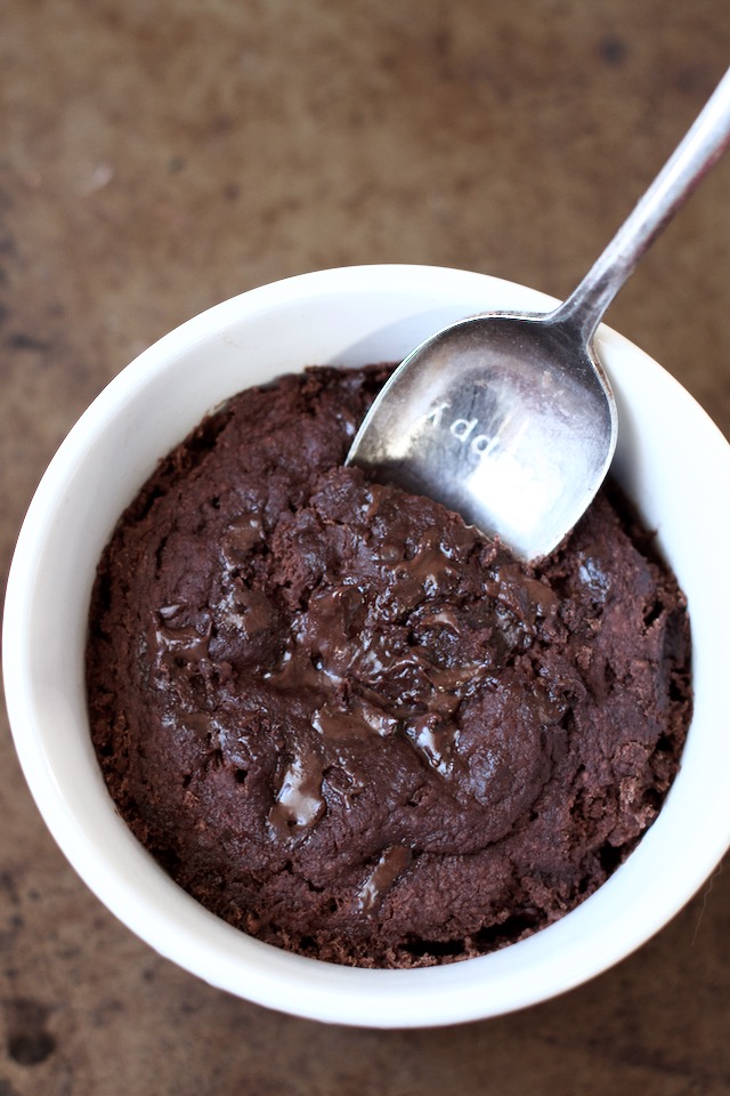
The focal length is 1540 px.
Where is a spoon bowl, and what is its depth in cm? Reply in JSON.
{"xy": [496, 427], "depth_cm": 19.4}
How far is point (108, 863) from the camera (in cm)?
17.5
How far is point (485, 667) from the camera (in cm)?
18.6
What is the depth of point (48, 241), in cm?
23.8
